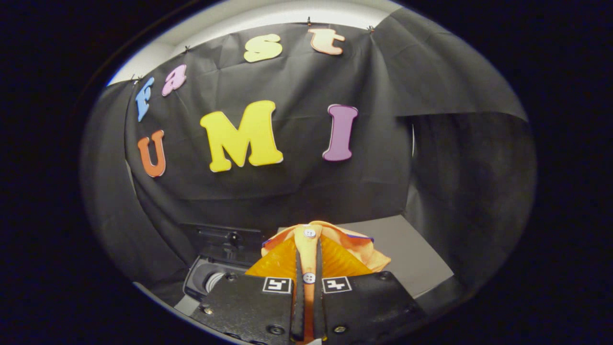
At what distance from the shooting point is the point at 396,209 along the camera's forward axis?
27.22 inches

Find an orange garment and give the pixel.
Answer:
[330,249]

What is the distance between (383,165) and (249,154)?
60.8 cm

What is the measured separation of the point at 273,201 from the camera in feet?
2.410

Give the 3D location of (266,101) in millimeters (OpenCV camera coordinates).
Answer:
(-182, -348, 554)

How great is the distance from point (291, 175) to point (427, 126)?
25.54 inches

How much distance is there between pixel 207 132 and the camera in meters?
0.564

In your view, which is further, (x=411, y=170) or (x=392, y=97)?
(x=411, y=170)

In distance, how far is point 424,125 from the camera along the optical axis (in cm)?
47.5

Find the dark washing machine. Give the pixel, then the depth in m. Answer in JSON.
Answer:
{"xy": [215, 268], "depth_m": 0.414}

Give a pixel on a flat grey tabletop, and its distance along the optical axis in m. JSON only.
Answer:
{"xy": [407, 249], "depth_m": 0.258}

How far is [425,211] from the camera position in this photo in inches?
21.48

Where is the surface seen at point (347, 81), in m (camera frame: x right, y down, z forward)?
(0.168, -0.483, 0.559)

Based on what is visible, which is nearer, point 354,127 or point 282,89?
point 282,89

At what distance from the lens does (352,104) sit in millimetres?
603

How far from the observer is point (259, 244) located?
16.20 inches

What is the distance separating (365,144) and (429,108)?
37.2 centimetres

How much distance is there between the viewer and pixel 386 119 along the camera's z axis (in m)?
0.588

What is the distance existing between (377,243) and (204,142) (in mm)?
796
